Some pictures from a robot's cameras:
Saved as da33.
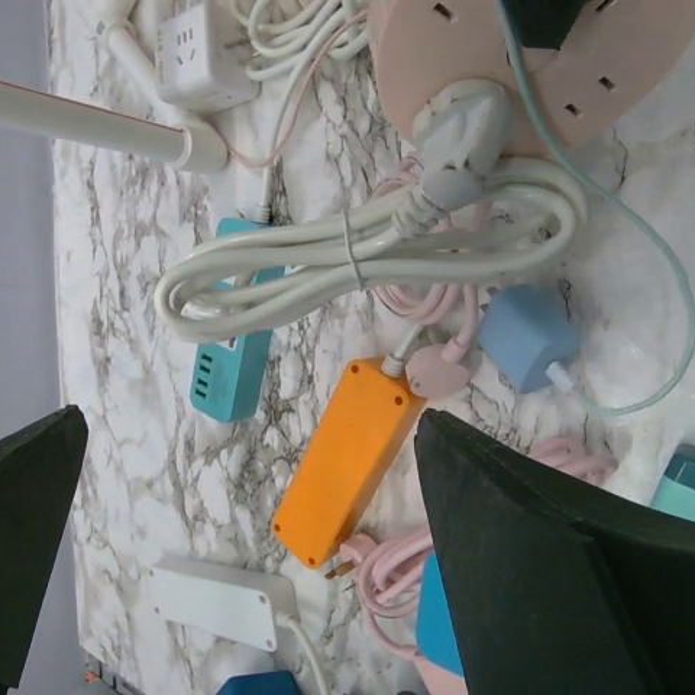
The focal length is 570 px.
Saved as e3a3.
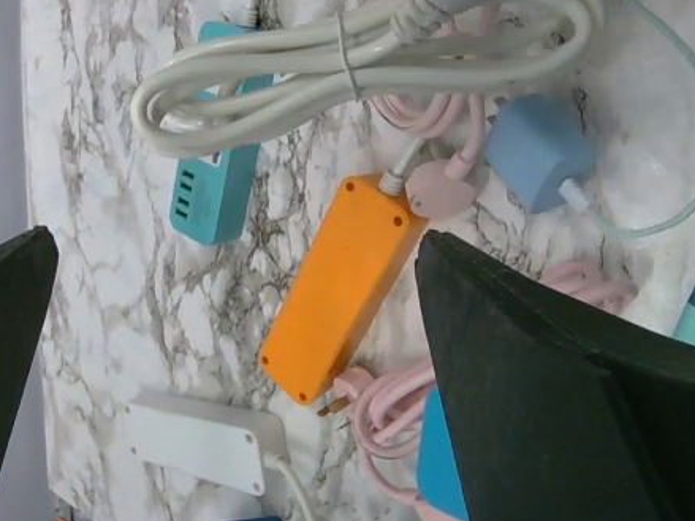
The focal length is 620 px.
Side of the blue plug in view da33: right.
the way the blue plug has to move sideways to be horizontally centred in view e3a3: left.
